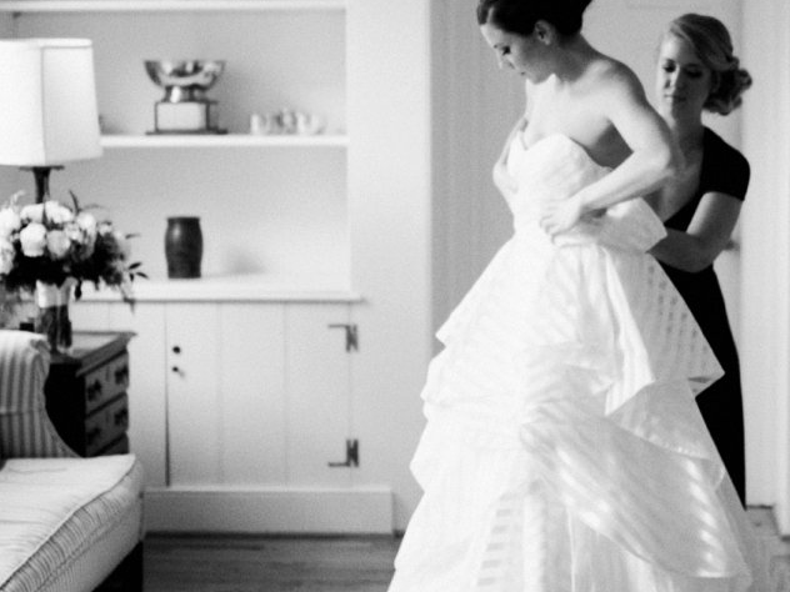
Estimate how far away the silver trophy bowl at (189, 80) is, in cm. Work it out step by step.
Opposite edges: (144, 67), (224, 69)
True size ≈ 26.3 cm
Apparent size = √((224 - 144)² + (69 - 67)²) = 80 px
Focal length ≈ 1660 px
Distance = focal length × true size / apparent size = 1660 × 26.3 / 80 = 545.7 cm
